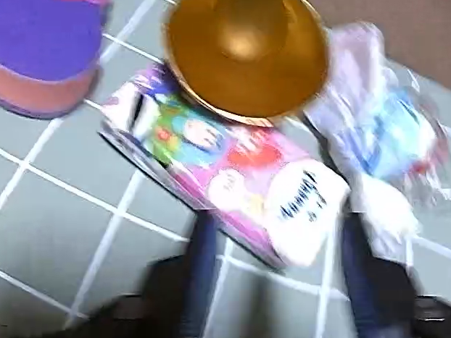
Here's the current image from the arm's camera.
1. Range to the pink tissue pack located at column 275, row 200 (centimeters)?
18.8
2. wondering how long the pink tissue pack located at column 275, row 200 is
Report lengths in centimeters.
11.4
